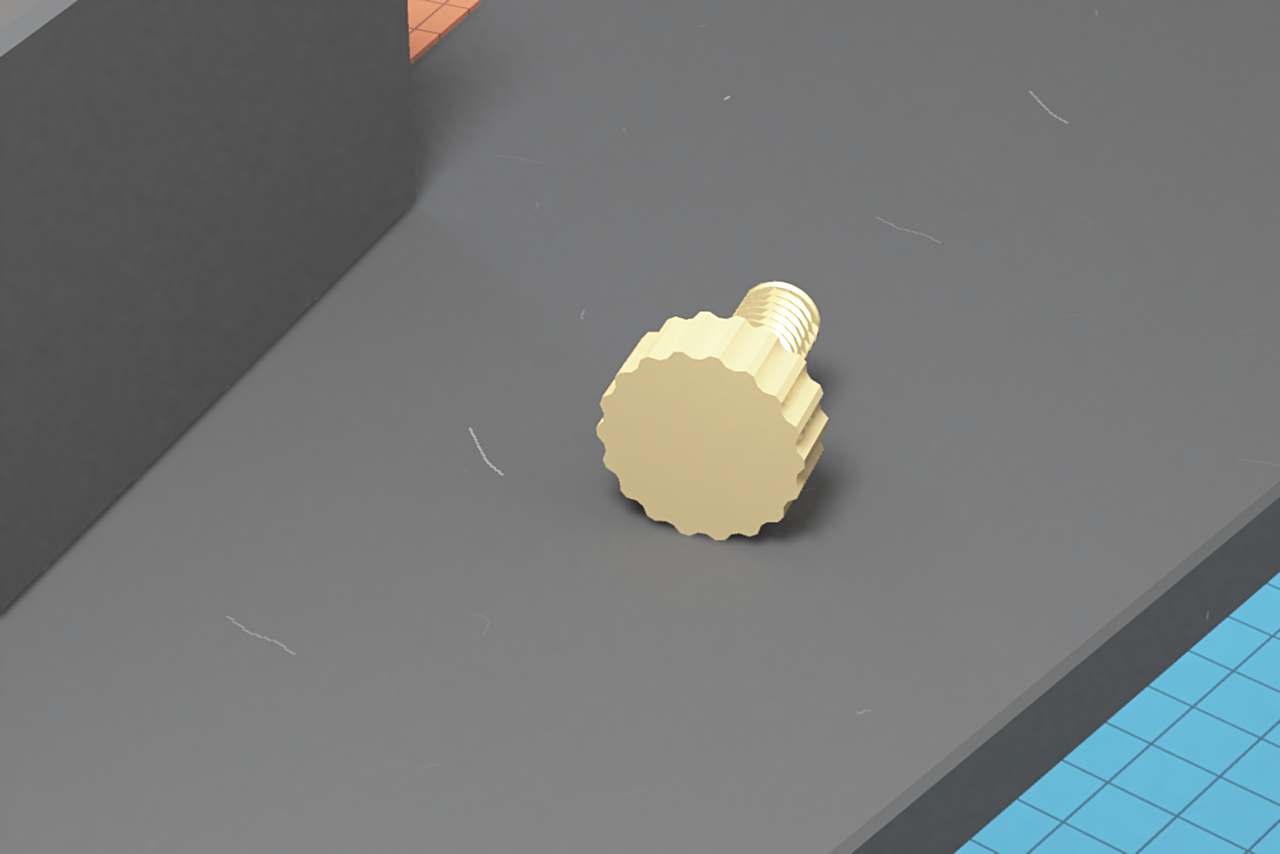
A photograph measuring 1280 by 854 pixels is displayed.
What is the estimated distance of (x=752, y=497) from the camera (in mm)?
665

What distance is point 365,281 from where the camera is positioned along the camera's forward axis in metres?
0.771

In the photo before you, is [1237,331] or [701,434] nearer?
[701,434]

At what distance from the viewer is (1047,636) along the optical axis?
0.645 meters

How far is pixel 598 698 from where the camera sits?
0.626m

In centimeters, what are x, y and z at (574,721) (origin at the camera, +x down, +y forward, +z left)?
(6.0, 62.0, 1.3)

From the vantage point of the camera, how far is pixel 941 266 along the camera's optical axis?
0.778m

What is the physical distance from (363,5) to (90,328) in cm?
13.4

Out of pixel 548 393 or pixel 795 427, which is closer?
pixel 795 427

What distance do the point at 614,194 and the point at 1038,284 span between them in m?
0.118

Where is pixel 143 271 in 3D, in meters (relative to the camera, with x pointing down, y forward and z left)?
(-0.035, 0.675, 0.110)

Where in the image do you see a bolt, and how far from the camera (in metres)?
[719, 415], 0.656 metres

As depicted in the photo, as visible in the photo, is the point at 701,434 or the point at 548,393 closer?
the point at 701,434

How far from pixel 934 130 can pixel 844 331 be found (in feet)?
0.372

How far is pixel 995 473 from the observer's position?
0.697 m

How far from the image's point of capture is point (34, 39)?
2.010ft

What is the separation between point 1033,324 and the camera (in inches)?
29.69
